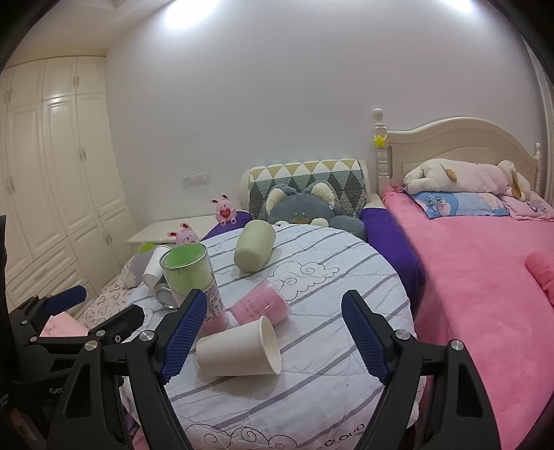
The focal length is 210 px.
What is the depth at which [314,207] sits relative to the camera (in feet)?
3.322

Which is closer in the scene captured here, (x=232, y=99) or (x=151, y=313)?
(x=151, y=313)

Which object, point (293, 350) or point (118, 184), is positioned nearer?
point (293, 350)

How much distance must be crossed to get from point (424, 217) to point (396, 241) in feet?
0.911

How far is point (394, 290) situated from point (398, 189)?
104.7 centimetres

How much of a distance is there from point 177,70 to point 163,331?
1741 millimetres

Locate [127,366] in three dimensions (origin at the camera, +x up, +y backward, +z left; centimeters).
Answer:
(-4.7, -5.4, 5.3)

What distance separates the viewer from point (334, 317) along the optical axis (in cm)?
28.4

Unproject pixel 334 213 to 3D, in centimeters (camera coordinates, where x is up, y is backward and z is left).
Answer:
(11.7, -101.8, -29.7)

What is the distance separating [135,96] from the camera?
1.231 m

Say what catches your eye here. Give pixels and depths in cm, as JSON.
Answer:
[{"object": "round table", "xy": [329, 363], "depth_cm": 21.6}]

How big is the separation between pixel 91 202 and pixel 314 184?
183.9 cm

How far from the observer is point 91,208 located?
1.358 metres

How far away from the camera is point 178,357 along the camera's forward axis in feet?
0.240

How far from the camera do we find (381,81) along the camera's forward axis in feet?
2.872

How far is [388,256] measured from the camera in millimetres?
625

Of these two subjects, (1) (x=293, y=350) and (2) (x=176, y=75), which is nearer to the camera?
(1) (x=293, y=350)

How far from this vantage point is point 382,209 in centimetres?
95.2
